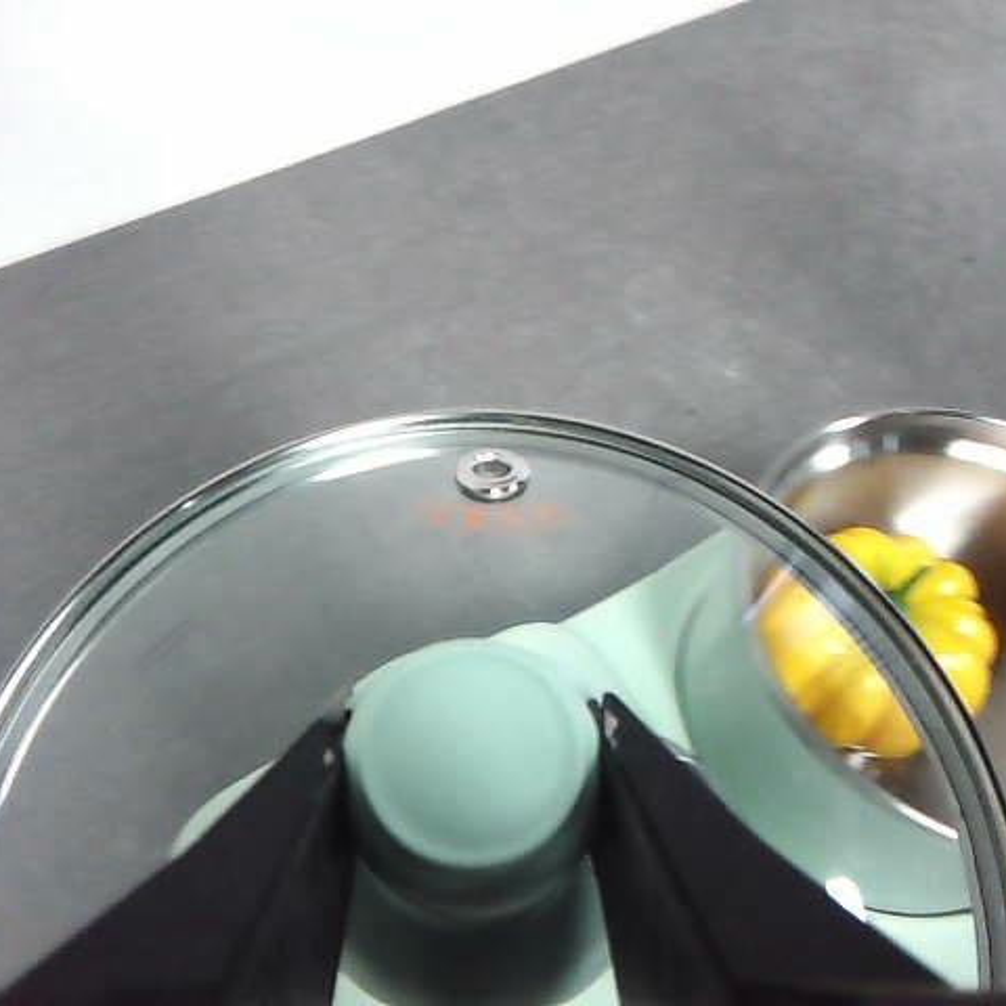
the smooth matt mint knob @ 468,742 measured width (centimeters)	2.6
